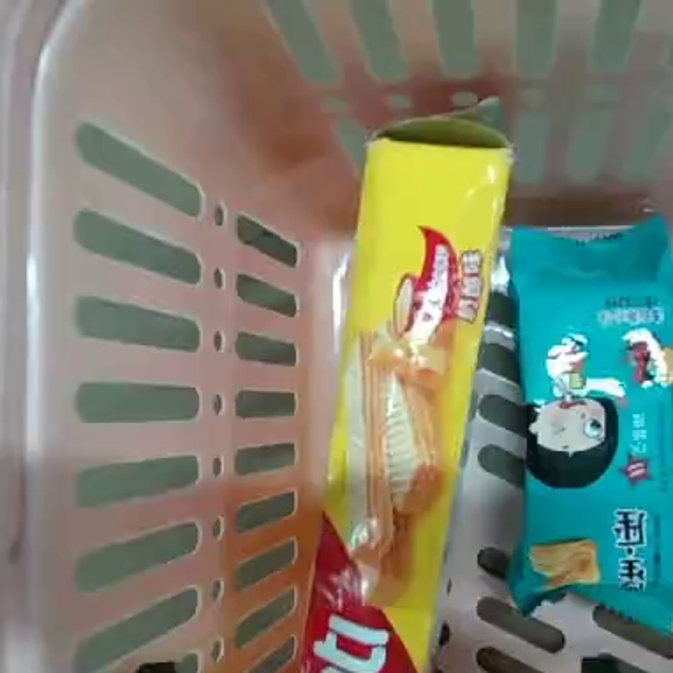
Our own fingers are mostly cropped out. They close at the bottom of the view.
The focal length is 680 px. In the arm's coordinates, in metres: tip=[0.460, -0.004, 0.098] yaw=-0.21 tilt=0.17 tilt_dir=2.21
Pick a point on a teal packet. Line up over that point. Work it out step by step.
Teal packet: at (594, 325)
Going straight down, the gripper lands at: (386, 664)
Gap right in the picture: about 0.055 m
Gap up in the picture: about 0.084 m
Picture right, in the arm's axes = (cos(yaw), sin(yaw)) = (cos(-0.21), sin(-0.21)) = (0.978, -0.208)
Picture up, in the arm's axes = (-sin(yaw), cos(yaw)) = (0.208, 0.978)
Move = gap right * picture right + gap up * picture up = 0.055 * (0.978, -0.208) + 0.084 * (0.208, 0.978) = (0.071, 0.071) m
New position = tip + move = (0.460, -0.004) + (0.071, 0.071) = (0.531, 0.067) m
Length of the move = sqrt(0.071^2 + 0.071^2) = 0.100 m
Lined up before the move (within 0.02 m)? 0.100 >= 0.02, so no
